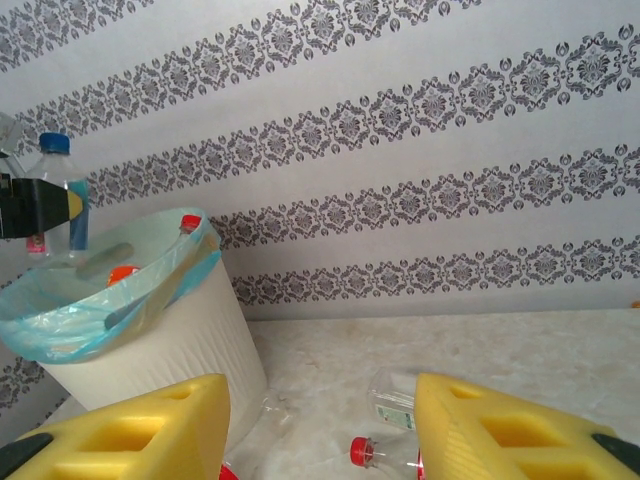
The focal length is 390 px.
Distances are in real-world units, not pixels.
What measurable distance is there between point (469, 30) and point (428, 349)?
43.9 cm

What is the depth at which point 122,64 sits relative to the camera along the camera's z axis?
61.4 centimetres

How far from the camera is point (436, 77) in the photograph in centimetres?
50.0

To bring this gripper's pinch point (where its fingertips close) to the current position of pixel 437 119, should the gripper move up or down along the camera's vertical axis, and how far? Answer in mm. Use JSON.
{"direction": "up", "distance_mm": 203}

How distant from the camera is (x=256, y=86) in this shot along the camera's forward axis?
57.3 cm

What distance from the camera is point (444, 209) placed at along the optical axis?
0.587 meters

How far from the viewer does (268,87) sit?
1.866 ft

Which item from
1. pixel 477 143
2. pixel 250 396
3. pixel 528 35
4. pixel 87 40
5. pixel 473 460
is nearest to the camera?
pixel 473 460

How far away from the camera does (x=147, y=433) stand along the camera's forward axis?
0.071m

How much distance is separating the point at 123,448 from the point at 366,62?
1.744 ft

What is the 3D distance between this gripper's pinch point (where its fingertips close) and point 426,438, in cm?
2.5

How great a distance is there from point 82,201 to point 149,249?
17.7 centimetres

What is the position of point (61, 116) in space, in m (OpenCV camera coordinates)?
(-0.464, -0.229, 0.697)

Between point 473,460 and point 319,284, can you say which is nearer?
point 473,460

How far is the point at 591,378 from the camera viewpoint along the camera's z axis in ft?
1.578

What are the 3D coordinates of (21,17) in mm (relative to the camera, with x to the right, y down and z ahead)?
(-475, -360, 620)

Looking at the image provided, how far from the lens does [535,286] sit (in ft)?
1.989

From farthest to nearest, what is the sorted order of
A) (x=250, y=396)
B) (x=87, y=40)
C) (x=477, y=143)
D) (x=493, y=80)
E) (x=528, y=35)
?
1. (x=87, y=40)
2. (x=250, y=396)
3. (x=477, y=143)
4. (x=493, y=80)
5. (x=528, y=35)

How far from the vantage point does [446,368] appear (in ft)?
1.856

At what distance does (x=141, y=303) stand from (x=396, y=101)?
405mm

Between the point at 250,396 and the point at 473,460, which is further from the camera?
the point at 250,396

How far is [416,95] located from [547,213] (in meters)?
0.247

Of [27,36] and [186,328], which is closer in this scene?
[186,328]

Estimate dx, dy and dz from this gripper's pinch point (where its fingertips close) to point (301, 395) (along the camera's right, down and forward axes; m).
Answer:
(-0.029, 0.195, 0.506)

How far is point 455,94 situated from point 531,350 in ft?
1.194

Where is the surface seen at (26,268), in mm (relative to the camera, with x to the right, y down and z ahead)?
(-603, 50, 799)

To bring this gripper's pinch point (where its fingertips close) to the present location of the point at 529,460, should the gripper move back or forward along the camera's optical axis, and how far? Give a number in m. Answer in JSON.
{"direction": "back", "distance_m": 0.036}
